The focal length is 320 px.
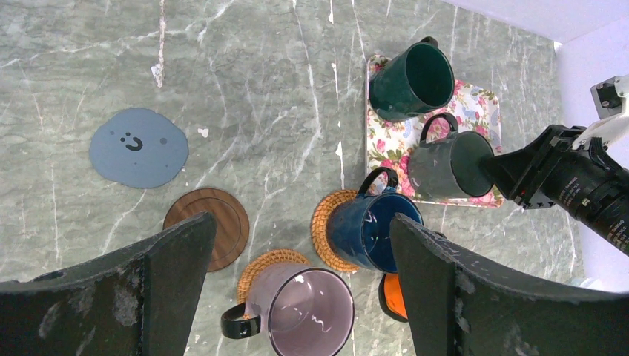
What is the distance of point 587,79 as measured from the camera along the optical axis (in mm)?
730

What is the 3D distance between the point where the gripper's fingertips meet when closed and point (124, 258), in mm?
77

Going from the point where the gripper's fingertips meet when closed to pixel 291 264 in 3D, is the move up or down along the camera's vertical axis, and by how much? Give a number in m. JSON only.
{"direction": "down", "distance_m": 0.073}

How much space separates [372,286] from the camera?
0.439m

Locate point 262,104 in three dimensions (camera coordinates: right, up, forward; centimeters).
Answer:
(-6.3, 9.3, 39.8)

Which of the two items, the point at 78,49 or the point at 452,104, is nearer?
the point at 78,49

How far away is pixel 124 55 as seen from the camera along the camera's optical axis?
0.334m

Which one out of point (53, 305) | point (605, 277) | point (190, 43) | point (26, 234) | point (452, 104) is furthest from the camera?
point (605, 277)

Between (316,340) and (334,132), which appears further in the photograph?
(334,132)

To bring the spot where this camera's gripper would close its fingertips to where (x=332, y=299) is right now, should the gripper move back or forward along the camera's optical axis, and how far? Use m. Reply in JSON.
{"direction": "forward", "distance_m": 0.184}

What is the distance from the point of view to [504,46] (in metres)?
0.648

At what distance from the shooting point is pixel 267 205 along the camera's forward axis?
386 mm

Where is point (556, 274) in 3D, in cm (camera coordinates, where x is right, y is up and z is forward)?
(49.1, -19.0, 63.9)

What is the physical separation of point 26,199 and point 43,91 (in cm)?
10.2

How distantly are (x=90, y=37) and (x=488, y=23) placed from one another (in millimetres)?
676

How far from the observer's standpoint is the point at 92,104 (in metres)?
0.317

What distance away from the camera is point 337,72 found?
1.491ft

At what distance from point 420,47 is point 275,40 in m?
0.191

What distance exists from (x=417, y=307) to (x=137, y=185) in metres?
0.306

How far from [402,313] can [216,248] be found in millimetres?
263

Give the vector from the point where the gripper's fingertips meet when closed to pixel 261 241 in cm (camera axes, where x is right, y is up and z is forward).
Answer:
(-5.5, -5.5, 22.8)

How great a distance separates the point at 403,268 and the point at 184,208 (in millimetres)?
272

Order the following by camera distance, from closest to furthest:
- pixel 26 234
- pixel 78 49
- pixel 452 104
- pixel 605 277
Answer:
pixel 26 234 → pixel 78 49 → pixel 452 104 → pixel 605 277

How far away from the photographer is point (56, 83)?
0.305 meters

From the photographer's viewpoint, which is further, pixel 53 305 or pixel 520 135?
pixel 520 135

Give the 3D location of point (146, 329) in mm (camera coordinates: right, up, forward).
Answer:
(-47, -42, 90)

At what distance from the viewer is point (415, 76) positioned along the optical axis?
464 mm
